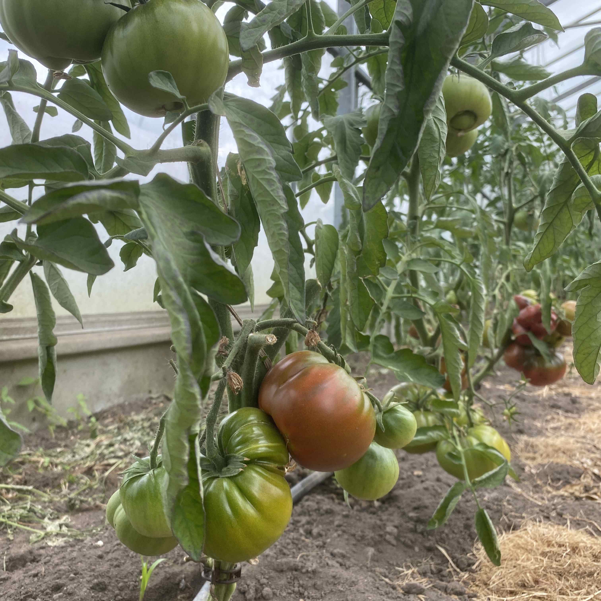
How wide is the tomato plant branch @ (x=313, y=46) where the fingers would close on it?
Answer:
0.8 cm.
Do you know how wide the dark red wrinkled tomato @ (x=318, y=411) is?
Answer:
8.8 cm.
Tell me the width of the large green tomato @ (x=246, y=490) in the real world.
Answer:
6.5 cm.
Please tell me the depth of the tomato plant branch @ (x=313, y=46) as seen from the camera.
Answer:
42.6 cm.
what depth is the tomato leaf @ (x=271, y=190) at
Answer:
35.9 cm.
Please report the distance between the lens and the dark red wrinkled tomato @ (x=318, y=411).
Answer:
44.2 cm.
